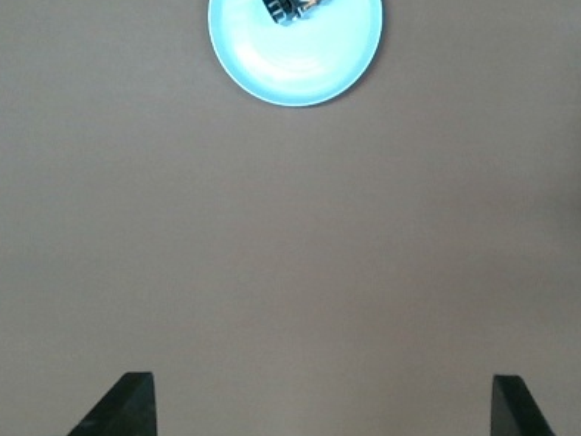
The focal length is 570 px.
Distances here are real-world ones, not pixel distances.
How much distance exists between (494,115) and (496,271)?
17.4 cm

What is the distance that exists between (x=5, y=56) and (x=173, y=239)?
279 millimetres

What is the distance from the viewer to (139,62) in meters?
0.650

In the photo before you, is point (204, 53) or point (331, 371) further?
point (331, 371)

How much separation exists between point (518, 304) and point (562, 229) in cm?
9.8

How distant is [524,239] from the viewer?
2.001ft

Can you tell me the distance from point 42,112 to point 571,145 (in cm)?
59.3

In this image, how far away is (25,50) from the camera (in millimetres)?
670

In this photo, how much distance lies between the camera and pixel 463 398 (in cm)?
65.4

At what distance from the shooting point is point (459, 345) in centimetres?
64.4

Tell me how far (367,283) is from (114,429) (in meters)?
0.533

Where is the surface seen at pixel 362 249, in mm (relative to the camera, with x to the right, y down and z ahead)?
(82, 35, 644)

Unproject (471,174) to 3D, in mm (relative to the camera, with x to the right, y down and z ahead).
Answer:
(198, -48, 608)

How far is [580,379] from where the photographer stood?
627 mm

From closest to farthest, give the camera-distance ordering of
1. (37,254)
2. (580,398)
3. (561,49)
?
(561,49)
(580,398)
(37,254)

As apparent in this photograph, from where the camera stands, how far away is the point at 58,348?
73.0 centimetres

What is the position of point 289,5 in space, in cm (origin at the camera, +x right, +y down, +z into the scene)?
(0.0, -22.2, 58.7)

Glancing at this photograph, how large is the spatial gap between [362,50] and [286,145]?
0.132m

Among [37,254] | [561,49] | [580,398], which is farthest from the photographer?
[37,254]

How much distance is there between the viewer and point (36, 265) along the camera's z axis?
71.5 centimetres

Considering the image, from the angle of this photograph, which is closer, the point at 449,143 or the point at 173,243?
the point at 449,143

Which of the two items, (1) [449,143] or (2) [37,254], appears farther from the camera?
(2) [37,254]

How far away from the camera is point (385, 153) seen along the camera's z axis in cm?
62.0
